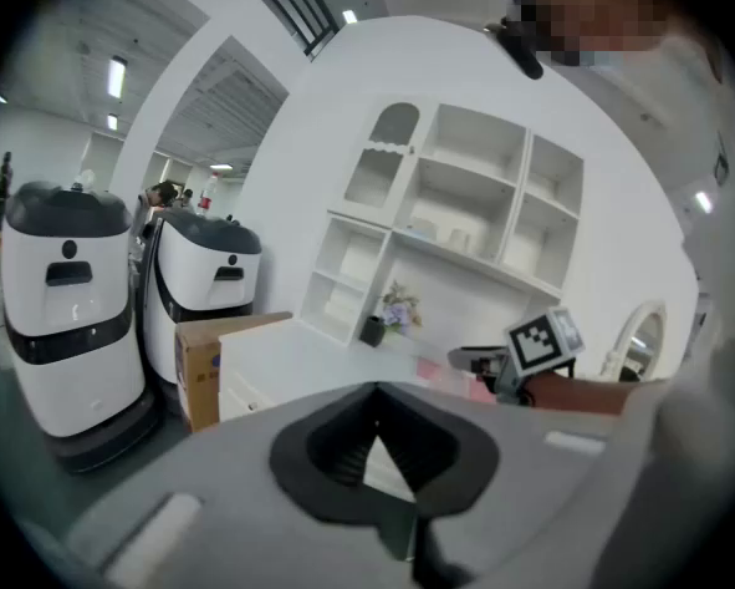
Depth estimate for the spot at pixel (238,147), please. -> 2613 millimetres
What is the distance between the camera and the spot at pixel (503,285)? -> 782 millimetres
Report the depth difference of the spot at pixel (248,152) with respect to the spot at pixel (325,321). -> 1727 millimetres
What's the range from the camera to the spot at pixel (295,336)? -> 690 millimetres
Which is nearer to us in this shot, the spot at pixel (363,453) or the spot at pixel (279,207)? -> the spot at pixel (363,453)
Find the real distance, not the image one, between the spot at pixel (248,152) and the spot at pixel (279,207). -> 3030 millimetres
